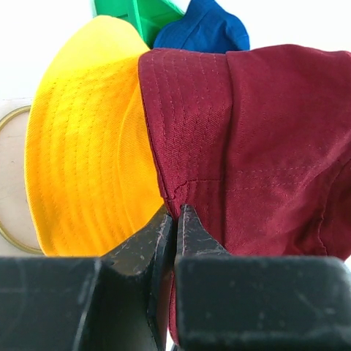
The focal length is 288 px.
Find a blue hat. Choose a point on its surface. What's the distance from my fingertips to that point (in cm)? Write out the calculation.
Where the fingertips would meet: pixel (178, 210), depth ≈ 14.9 cm
Blue hat: pixel (204, 30), depth ≈ 53.6 cm
Ahead = object depth − fingertip depth = 53.6 − 14.9 = 38.7 cm
Right of the fingertips ≈ 3.7 cm
Down from the fingertips ≈ -29.5 cm
Distance = √(ahead² + right² + down²) = √(38.7² + 3.7² + (-29.5)²) = 48.8 cm
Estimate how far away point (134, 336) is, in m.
0.063
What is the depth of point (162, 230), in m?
0.104
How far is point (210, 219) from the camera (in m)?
0.155
